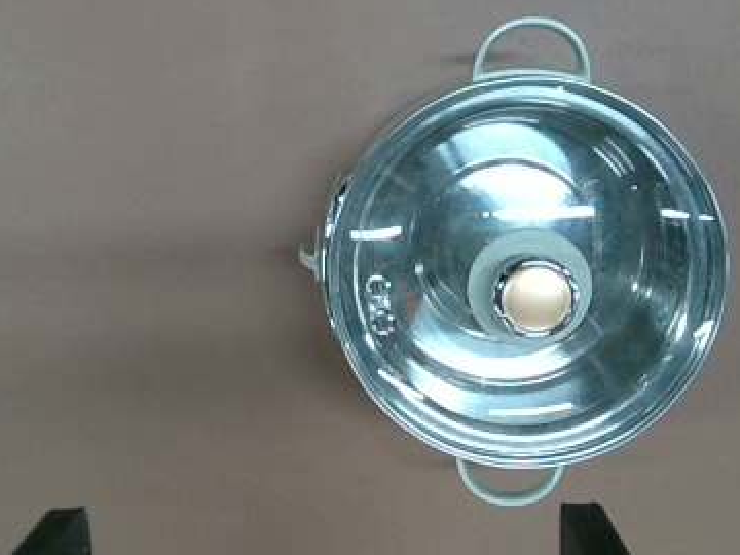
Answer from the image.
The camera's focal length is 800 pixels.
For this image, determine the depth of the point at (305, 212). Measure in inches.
24.2
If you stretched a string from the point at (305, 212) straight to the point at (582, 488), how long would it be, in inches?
12.2
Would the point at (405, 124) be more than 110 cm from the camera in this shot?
no
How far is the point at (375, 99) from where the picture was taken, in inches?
23.4
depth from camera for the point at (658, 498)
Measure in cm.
63.8
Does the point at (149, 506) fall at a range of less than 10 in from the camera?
no
